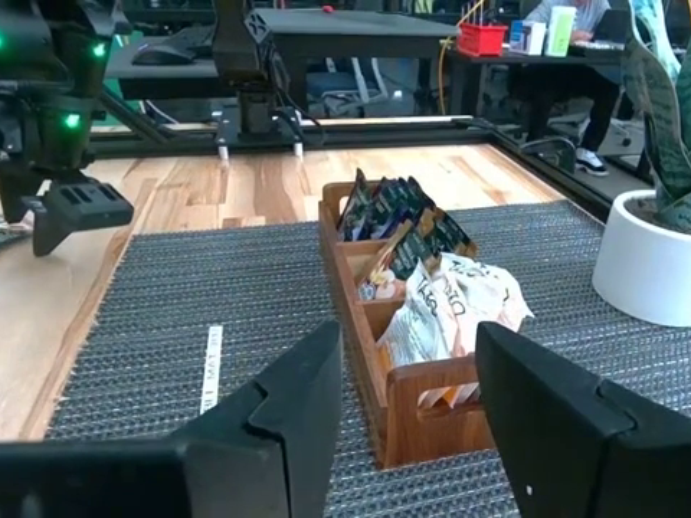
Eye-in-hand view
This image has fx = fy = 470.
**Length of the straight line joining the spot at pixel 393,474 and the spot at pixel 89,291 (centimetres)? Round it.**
around 29 cm

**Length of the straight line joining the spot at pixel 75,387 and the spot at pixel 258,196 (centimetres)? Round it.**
around 31 cm

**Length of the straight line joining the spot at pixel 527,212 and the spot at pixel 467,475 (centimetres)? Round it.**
around 36 cm

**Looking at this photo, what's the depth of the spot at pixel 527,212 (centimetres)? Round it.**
around 52 cm

